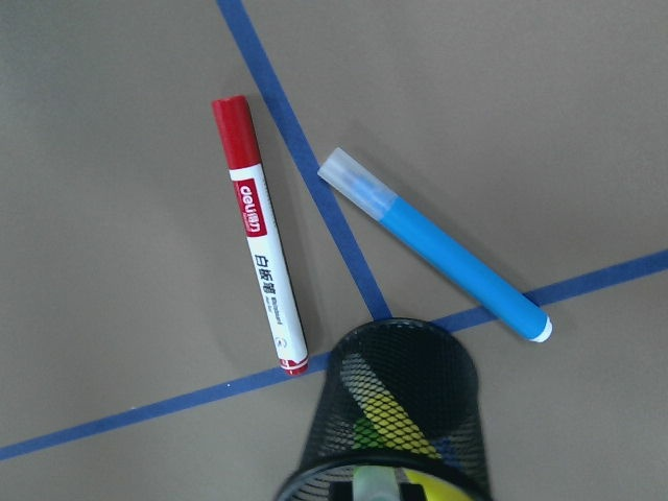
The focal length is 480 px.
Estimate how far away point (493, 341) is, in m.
0.243
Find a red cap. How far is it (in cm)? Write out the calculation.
Pixel: (231, 110)
Opposite edges: (228, 98), (245, 166)
Size in the image = √((245 - 228)² + (166 - 98)²) = 70 px
Physical size ≈ 3.0 cm
Distance from the camera = focal length · physical size / size in the image = 480 · 3.0 / 70 = 20.6 cm
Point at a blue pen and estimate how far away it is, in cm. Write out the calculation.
Pixel: (341, 171)
Opposite edges: (326, 159), (549, 335)
Size in the image = √((549 - 326)² + (335 - 159)²) = 284 px
Physical size ≈ 13.2 cm
Distance from the camera = focal length · physical size / size in the image = 480 · 13.2 / 284 = 22.3 cm
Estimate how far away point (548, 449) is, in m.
0.263
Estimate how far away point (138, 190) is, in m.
0.244
